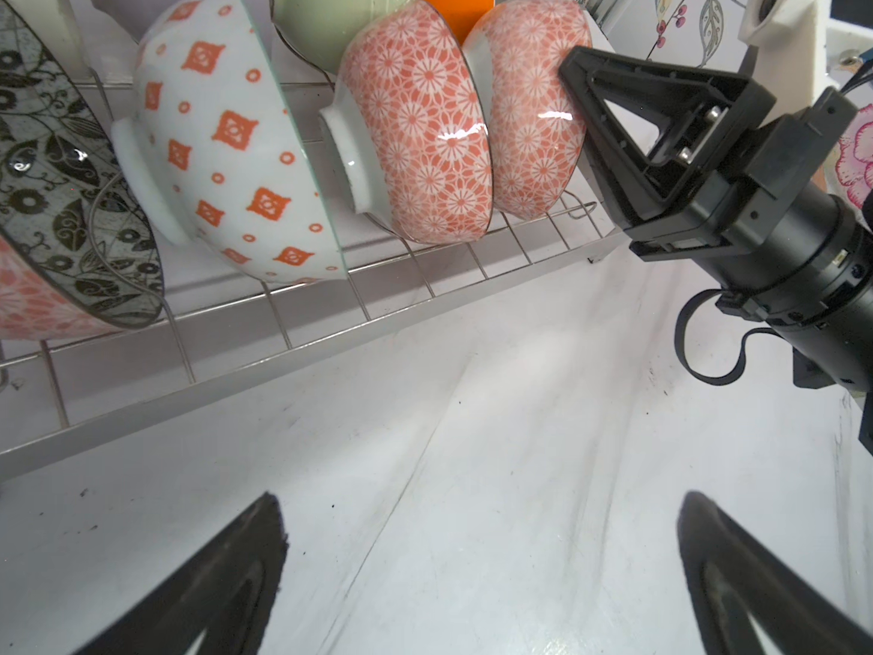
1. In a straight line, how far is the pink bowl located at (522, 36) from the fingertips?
196 mm
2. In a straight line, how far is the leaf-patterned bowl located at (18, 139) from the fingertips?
225 mm
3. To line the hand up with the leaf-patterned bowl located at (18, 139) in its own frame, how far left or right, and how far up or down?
185 mm left and 65 mm up
